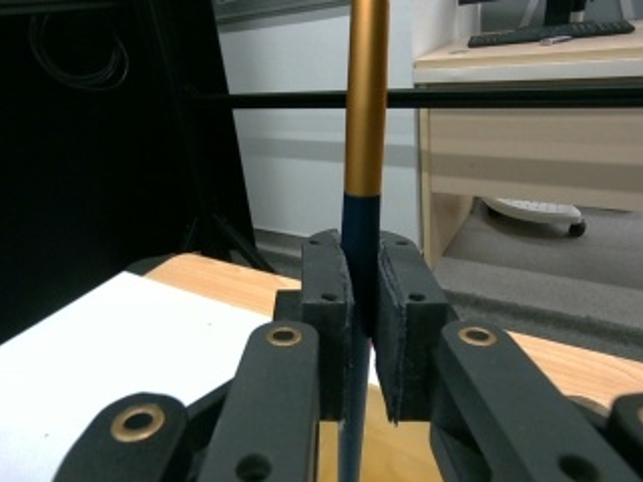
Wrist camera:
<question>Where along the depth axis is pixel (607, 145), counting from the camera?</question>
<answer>110.9 cm</answer>
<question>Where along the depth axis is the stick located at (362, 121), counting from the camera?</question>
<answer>8.5 cm</answer>
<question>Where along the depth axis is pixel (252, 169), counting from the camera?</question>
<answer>171.2 cm</answer>
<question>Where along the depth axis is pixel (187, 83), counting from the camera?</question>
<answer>141.0 cm</answer>
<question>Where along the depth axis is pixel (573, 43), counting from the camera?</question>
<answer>115.7 cm</answer>
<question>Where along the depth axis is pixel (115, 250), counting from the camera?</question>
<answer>139.4 cm</answer>
